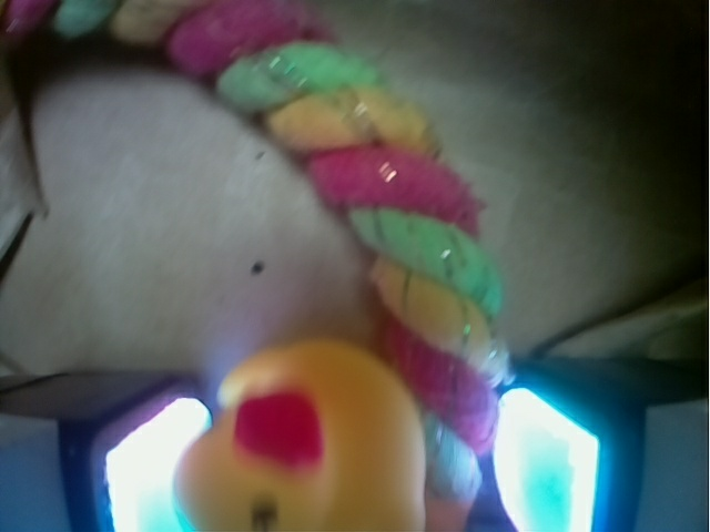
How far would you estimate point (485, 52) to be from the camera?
0.065 m

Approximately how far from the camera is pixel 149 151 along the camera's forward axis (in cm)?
6.8

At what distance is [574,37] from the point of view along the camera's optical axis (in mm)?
64

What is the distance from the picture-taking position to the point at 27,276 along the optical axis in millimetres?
67

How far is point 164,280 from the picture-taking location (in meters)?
0.069

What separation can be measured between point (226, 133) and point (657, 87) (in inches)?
3.40

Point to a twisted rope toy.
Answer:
(377, 188)

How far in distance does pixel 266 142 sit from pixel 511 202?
4.9cm

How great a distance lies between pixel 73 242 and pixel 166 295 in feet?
0.069

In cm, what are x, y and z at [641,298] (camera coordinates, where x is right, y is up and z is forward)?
(6.4, -0.6, 7.2)

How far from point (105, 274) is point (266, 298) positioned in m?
0.031

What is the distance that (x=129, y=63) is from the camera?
66 millimetres

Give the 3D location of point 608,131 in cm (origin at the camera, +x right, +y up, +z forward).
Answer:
(5.4, 2.8, 6.8)

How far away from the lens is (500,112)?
0.067 metres

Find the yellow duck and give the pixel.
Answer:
(305,444)

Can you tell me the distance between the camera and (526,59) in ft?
0.214
